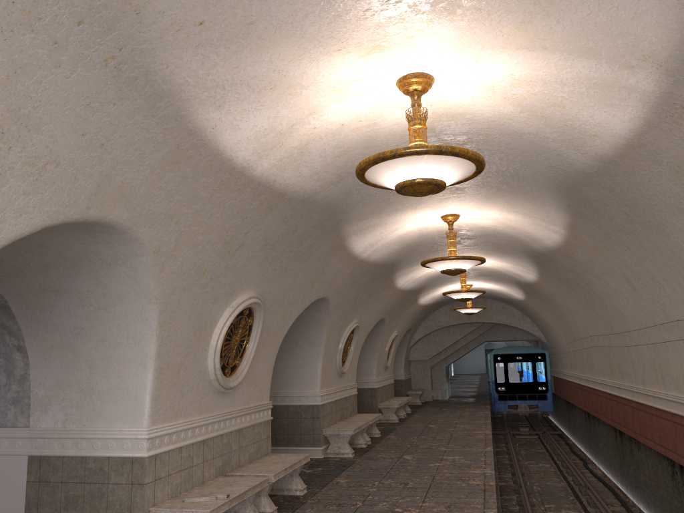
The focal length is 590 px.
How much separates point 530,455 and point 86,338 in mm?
15247

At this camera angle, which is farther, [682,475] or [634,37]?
[682,475]

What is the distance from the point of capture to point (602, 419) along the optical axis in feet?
44.0

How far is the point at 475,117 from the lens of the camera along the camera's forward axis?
17.9 feet

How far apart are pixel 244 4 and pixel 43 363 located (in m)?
4.24

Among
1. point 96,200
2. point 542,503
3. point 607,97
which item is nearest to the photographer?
point 96,200

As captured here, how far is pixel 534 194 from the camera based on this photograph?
7471mm

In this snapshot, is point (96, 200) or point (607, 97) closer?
point (96, 200)

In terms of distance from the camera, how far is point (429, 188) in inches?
178

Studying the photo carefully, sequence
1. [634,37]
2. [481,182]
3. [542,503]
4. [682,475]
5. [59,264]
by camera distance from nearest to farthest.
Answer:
[634,37] → [59,264] → [481,182] → [682,475] → [542,503]

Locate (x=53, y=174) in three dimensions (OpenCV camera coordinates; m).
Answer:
(-1.77, -0.51, 3.63)

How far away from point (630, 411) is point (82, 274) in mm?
9629

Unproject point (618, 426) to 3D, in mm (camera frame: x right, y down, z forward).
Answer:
(5478, 3363, 11720)

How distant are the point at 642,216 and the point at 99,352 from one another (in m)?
5.58

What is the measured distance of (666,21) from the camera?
10.8 feet

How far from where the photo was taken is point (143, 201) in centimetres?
449

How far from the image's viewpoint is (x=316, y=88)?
4.59 m

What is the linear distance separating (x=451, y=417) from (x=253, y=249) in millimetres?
13042

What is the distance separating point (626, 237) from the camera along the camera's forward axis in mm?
6938

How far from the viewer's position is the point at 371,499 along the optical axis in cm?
772

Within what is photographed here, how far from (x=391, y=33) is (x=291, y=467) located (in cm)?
561

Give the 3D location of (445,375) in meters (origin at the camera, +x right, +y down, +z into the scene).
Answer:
(4.42, 5.08, 25.36)
